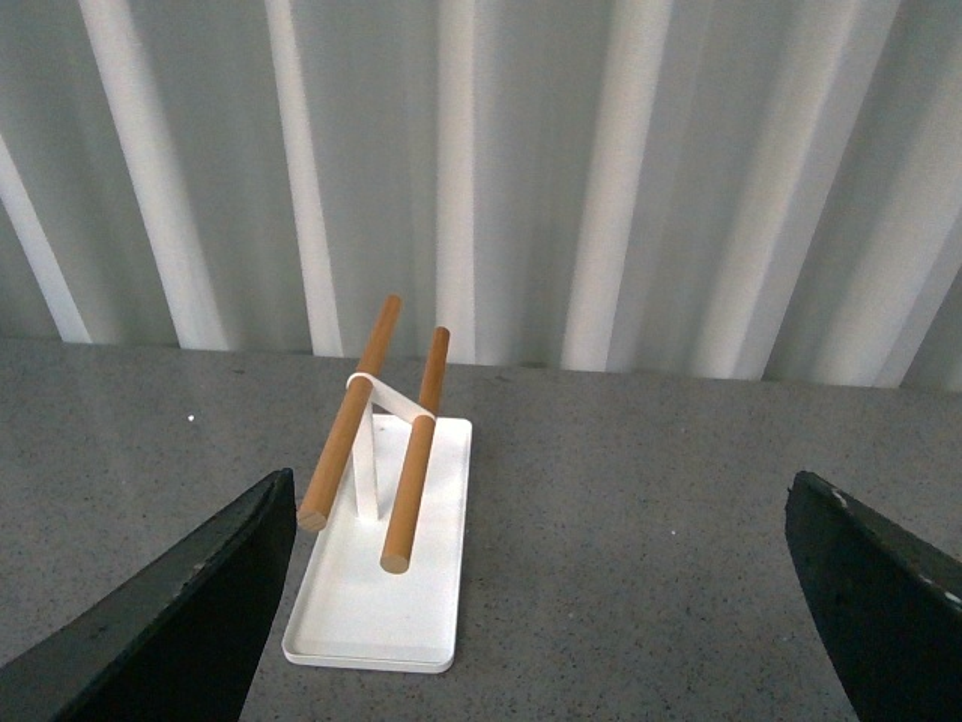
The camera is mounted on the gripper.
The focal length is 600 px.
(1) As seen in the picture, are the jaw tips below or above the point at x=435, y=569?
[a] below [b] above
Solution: b
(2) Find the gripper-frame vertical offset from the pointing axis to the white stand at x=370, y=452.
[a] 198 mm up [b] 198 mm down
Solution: b
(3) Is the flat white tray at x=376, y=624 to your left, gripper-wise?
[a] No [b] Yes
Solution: b
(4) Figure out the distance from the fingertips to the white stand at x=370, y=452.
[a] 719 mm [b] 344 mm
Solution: b
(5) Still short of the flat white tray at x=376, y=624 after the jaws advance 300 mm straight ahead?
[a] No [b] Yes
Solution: a
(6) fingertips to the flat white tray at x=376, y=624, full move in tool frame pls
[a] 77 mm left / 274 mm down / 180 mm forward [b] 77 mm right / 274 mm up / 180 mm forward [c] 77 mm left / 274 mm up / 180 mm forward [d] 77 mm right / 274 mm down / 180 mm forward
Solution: a
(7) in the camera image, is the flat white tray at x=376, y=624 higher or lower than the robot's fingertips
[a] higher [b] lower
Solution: b
